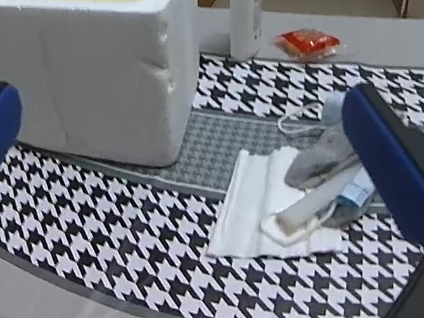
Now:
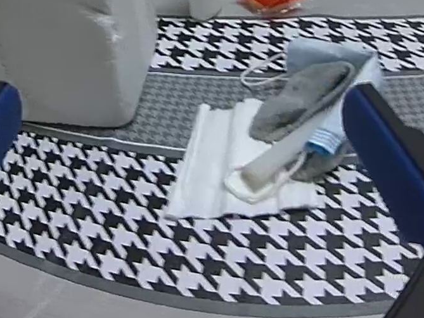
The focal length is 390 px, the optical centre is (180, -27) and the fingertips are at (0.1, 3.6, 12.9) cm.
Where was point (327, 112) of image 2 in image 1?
[358, 167]
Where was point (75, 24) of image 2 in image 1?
[133, 76]
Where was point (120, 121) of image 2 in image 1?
[165, 161]
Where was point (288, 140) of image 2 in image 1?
[321, 190]
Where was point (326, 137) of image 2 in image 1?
[356, 191]
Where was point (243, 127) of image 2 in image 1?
[279, 175]
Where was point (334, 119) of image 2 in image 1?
[365, 175]
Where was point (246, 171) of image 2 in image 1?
[281, 217]
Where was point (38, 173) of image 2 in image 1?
[86, 207]
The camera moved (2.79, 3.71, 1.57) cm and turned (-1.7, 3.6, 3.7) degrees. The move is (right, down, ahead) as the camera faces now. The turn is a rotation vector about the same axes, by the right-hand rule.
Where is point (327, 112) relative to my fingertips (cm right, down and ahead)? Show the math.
In image 1: (358, 167)
Lens distortion: too large to triangulate
Estimated depth ~ 26.1 cm
Right of the camera ~ 10.9 cm
Down from the camera ~ 10.3 cm
From the fingertips = (right, down, depth) - fingertips = (10.9, 10.3, 26.1) - (0.1, 3.6, 12.9) = (10.8, 6.7, 13.2) cm
Would closing now pinch that exact spot? no
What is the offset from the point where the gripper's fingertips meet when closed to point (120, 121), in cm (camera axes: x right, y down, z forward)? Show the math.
In image 1: (165, 161)
Lens distortion: too large to triangulate
Estimated depth ~ 31.2 cm
Right of the camera ~ -5.1 cm
Down from the camera ~ 12.6 cm
From the fingertips = (right, down, depth) - fingertips = (-5.1, 12.6, 31.2) - (0.1, 3.6, 12.9) = (-5.2, 9.0, 18.3) cm
Would closing now pinch that exact spot? no
